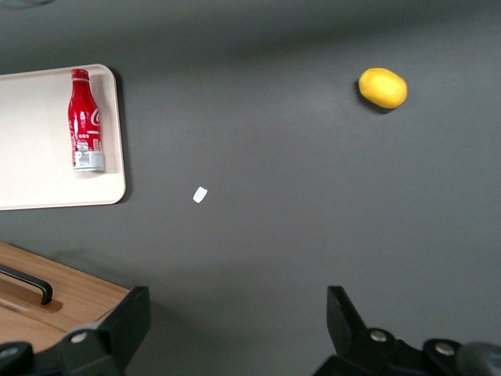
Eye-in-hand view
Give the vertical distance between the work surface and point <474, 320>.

Around 0.0 cm

